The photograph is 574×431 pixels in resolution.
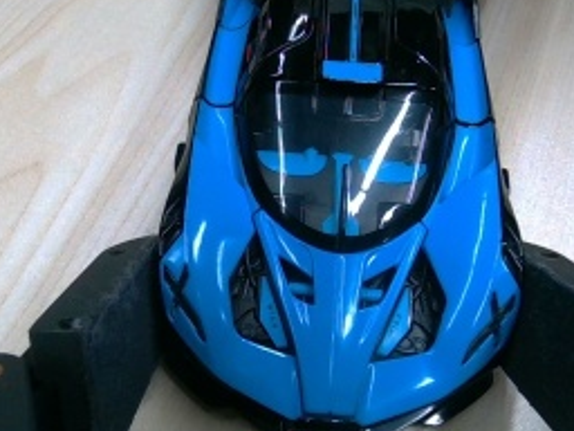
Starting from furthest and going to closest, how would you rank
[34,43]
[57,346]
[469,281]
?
1. [34,43]
2. [469,281]
3. [57,346]

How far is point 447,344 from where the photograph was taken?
0.085 metres

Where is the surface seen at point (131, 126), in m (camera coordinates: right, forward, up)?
(-0.042, 0.130, 0.023)

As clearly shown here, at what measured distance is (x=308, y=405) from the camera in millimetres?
83

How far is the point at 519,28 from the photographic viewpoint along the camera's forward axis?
0.150m

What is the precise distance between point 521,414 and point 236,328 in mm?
62

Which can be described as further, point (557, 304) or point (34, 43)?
point (34, 43)

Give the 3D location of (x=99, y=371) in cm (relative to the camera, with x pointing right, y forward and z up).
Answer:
(-2.5, 6.3, -2.1)

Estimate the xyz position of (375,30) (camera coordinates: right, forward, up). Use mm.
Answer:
(16, 92, 34)

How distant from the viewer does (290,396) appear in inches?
3.31

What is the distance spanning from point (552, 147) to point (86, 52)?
0.434 feet

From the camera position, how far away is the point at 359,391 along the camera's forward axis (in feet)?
0.274

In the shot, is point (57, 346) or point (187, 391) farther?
point (187, 391)

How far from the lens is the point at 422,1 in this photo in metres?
0.097

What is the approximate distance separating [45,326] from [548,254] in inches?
3.10

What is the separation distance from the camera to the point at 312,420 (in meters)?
0.083

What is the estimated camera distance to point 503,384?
0.101m

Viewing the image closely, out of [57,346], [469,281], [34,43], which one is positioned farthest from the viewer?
[34,43]

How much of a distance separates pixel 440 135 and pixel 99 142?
8.6 centimetres

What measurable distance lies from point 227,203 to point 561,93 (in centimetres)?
10.8

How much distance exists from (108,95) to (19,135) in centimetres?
2.6

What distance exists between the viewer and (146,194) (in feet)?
0.397

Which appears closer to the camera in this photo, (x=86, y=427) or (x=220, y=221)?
(x=86, y=427)
